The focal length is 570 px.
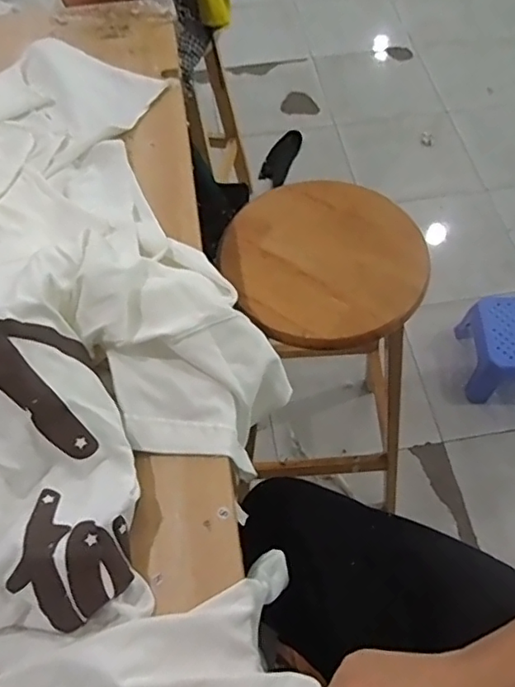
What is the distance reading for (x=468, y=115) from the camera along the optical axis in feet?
6.600

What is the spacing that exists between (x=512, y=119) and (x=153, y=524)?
196.1cm

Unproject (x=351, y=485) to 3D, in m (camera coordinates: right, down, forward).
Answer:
(0.217, 0.328, 1.302)

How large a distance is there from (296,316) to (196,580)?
1.168 feet

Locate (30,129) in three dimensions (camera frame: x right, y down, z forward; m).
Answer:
(-0.294, -0.277, 0.771)

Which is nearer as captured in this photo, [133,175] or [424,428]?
[133,175]

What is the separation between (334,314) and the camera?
2.375ft

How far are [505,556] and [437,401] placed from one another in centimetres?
39.1

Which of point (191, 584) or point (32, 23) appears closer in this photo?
point (191, 584)

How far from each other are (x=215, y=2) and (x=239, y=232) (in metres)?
0.593

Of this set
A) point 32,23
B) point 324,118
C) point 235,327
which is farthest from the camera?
point 324,118

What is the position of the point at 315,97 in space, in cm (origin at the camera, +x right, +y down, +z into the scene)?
(21.6, -90.0, 213.8)

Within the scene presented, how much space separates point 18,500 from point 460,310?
4.385 ft

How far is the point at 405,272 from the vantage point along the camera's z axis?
76.0 centimetres

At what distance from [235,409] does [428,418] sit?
3.109ft

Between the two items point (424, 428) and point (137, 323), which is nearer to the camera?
point (137, 323)

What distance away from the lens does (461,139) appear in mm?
1927

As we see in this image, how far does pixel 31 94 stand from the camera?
2.633ft

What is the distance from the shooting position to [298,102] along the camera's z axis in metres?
2.056

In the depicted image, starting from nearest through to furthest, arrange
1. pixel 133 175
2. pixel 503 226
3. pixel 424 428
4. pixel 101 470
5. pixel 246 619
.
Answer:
pixel 246 619
pixel 101 470
pixel 133 175
pixel 424 428
pixel 503 226

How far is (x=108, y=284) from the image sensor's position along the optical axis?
530 mm

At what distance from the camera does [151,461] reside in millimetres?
527

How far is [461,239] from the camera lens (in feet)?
5.611
